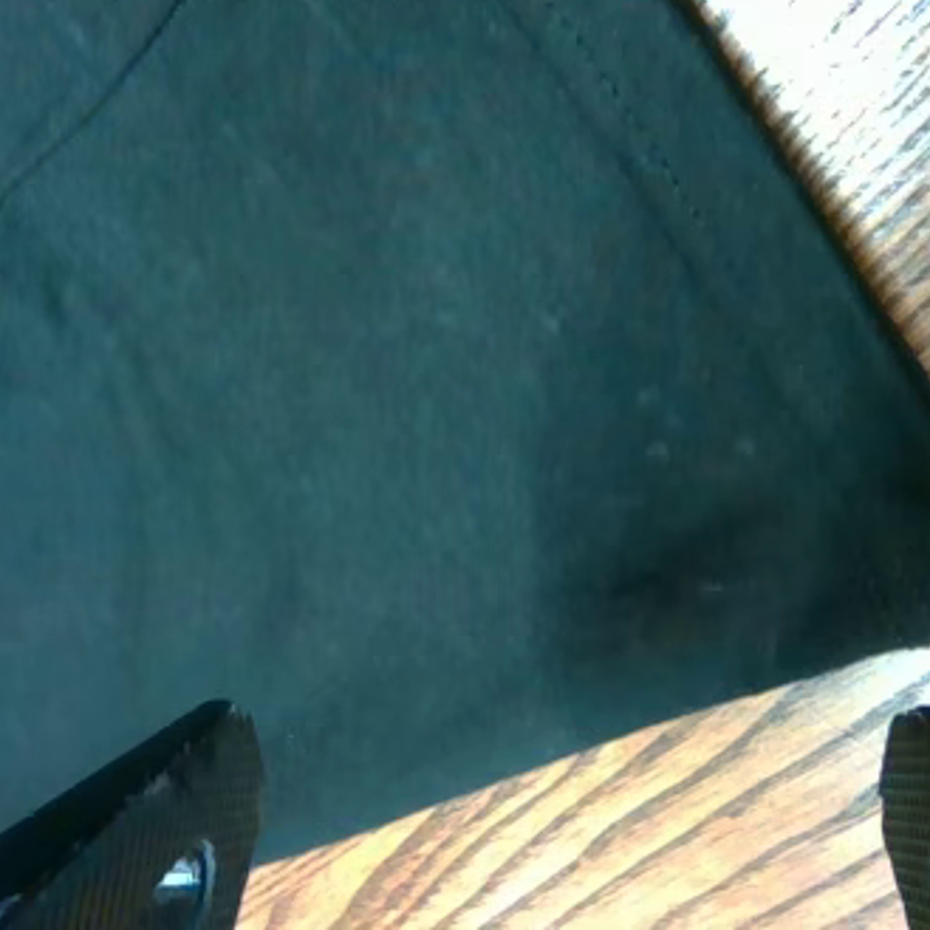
The black fabric at (x=289, y=360) is located 93 mm from the end effector's fingertips.
